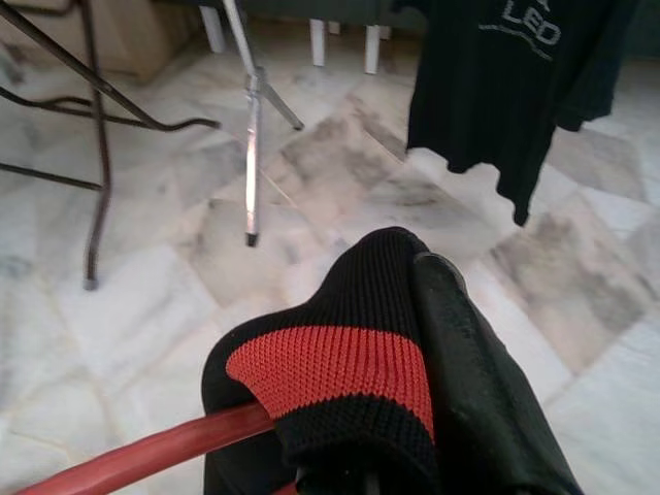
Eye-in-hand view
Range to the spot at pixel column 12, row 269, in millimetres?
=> 1014
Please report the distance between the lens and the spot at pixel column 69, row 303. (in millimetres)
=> 953
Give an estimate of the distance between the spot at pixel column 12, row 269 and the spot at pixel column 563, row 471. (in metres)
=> 1.246
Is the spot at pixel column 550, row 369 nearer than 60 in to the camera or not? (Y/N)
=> Y
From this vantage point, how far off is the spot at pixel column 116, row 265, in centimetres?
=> 99.9
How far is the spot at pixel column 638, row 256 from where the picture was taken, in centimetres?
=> 98.8
